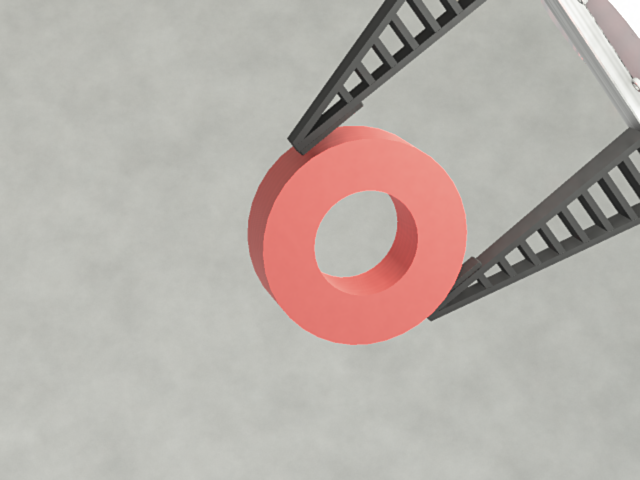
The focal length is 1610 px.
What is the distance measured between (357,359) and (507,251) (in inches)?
49.88

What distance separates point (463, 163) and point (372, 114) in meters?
0.125

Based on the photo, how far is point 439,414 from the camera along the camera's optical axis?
67.91 inches

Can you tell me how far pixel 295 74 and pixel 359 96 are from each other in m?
1.482

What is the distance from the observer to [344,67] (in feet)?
1.530

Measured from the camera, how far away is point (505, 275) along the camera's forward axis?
1.638 ft

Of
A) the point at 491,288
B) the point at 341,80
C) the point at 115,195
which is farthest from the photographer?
the point at 115,195

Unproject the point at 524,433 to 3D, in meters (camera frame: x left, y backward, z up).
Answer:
(-0.218, -1.717, -0.206)

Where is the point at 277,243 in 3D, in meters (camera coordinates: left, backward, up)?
(0.012, -0.466, -0.001)

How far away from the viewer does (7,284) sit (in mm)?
1787

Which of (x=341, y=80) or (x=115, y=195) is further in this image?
(x=115, y=195)

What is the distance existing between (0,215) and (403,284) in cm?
140.5

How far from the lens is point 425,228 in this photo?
47.8cm

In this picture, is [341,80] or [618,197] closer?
[341,80]

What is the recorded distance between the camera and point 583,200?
1.639ft

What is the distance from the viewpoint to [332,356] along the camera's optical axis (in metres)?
1.755

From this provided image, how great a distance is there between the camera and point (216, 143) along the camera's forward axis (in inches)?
74.33

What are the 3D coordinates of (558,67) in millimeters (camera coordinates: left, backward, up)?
(-289, -1958, 209)

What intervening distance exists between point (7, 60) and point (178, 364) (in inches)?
18.02

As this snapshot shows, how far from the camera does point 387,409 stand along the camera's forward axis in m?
1.726

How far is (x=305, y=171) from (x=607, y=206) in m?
1.439

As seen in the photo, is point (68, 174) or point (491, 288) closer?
point (491, 288)

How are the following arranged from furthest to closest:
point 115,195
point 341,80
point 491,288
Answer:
point 115,195, point 491,288, point 341,80
